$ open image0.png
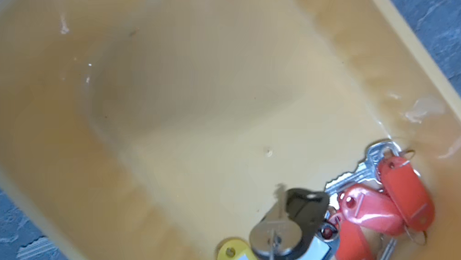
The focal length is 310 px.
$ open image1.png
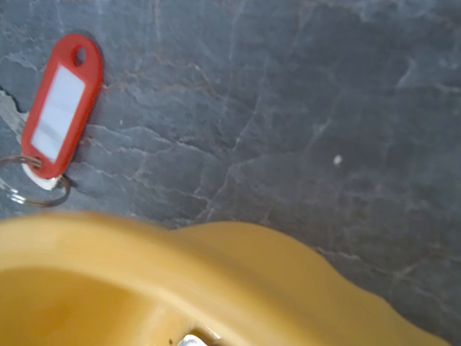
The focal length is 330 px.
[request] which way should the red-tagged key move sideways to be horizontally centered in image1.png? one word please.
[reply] Right.
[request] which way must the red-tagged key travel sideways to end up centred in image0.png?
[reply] Left.
